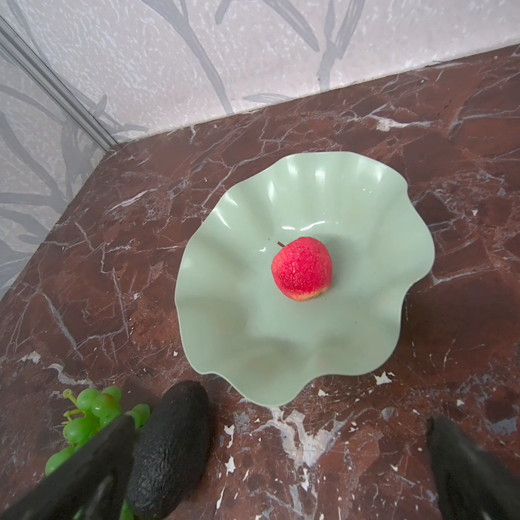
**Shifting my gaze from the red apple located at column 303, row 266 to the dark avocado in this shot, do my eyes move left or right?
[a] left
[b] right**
a

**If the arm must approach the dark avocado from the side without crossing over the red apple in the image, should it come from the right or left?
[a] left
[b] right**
a

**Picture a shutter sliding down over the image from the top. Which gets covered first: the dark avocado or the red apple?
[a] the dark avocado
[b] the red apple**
b

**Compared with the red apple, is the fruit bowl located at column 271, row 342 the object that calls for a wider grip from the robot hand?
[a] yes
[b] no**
a

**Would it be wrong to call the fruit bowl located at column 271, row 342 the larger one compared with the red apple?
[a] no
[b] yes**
a

